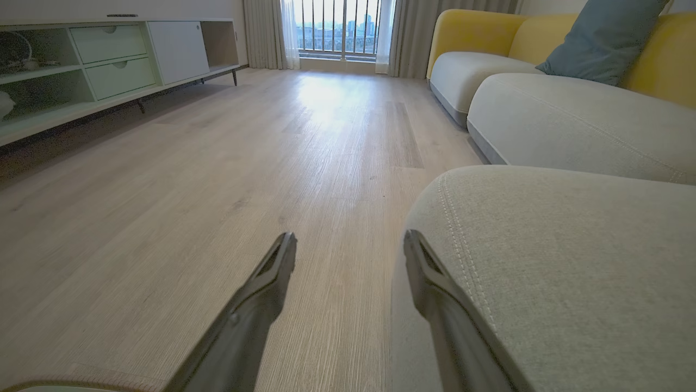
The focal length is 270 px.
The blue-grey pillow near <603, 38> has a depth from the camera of 112.3cm.
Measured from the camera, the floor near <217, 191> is 93.1cm away.
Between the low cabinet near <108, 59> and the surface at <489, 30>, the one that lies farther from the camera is the surface at <489, 30>.
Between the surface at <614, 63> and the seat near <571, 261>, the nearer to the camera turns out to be the seat near <571, 261>.
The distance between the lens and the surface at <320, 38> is 329.6cm.
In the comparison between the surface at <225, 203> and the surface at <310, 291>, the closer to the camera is the surface at <310, 291>.
